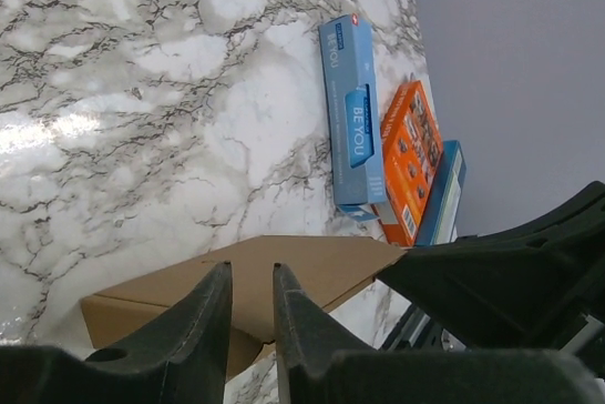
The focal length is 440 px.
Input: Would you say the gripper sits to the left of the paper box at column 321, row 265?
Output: yes
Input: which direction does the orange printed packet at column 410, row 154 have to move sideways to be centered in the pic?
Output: left
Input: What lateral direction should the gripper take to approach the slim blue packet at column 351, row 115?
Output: right
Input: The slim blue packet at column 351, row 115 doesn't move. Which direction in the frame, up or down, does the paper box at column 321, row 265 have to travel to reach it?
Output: up
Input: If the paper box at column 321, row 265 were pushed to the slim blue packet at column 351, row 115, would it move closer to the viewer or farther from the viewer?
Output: farther
